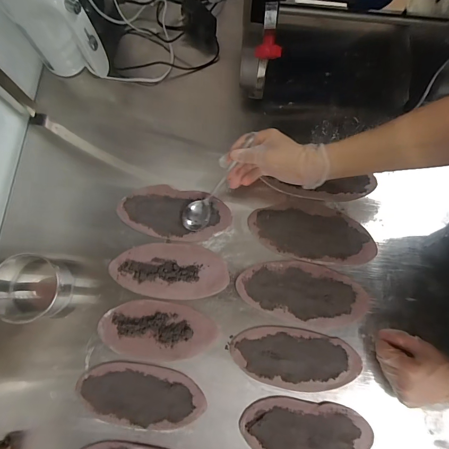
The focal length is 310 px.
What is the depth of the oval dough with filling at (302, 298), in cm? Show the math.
Opposite edges: (237, 277), (368, 309)
Physical size ~ 21.4 cm
Size in pixels = sqrt((368 - 237)**2 + (309 - 277)**2) = 135 px
Distance from the camera = focal length * physical size / size in pixels = 310 * 21.4 / 135 = 49.1 cm
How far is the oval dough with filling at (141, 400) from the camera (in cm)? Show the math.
Opposite edges: (76, 387), (206, 404)
Physical size ~ 19.2 cm
Size in pixels = sqrt((206 - 76)**2 + (404 - 387)**2) = 131 px
Distance from the camera = focal length * physical size / size in pixels = 310 * 19.2 / 131 = 45.4 cm
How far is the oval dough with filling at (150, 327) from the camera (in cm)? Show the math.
Opposite edges: (99, 321), (215, 339)
Physical size ~ 18.0 cm
Size in pixels = sqrt((215 - 99)**2 + (339 - 321)**2) = 117 px
Distance from the camera = focal length * physical size / size in pixels = 310 * 18.0 / 117 = 47.7 cm
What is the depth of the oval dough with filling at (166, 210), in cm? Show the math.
Opposite edges: (119, 203), (231, 224)
Physical size ~ 18.9 cm
Size in pixels = sqrt((231 - 119)**2 + (224 - 203)**2) = 114 px
Distance from the camera = focal length * physical size / size in pixels = 310 * 18.9 / 114 = 51.4 cm
